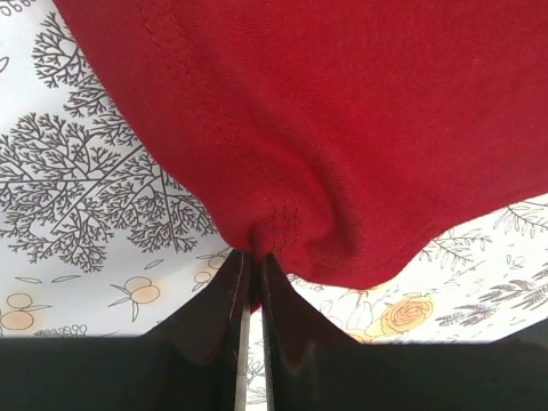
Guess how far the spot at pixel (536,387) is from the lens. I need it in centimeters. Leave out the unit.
3.2
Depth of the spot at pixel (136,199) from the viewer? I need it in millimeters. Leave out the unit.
141
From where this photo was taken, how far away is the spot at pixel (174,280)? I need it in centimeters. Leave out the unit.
16.6
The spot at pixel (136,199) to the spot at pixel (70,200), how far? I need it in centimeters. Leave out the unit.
2.0
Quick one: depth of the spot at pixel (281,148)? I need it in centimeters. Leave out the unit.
13.4
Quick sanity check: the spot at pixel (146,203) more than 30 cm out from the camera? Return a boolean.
false
